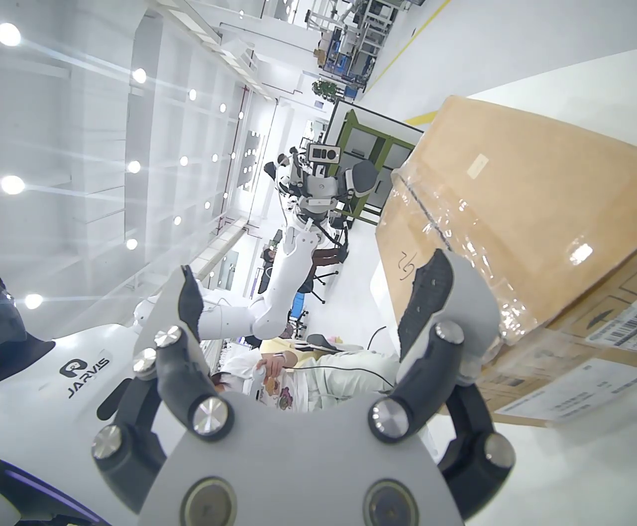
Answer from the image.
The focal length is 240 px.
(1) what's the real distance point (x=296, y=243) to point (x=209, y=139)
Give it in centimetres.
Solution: 644.6 cm
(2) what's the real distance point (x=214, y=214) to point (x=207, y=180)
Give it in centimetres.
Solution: 99.0 cm
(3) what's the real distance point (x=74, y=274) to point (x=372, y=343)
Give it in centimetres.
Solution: 484.2 cm
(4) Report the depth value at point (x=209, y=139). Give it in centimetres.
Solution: 583.4 cm
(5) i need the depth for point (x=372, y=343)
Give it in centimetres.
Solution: 192.6 cm
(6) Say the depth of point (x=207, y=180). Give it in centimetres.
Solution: 617.2 cm
